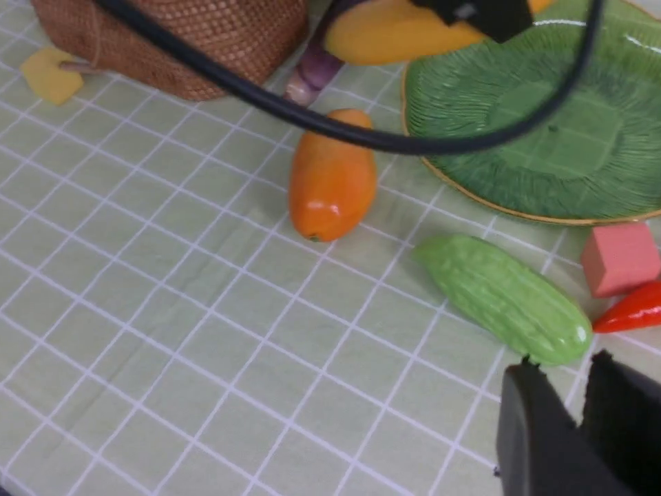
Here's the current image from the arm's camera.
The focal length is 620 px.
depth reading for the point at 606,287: 41.8 cm.
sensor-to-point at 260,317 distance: 44.6 cm.
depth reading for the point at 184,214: 50.6 cm.
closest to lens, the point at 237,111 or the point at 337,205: The point at 337,205.
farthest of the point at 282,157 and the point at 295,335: The point at 282,157.
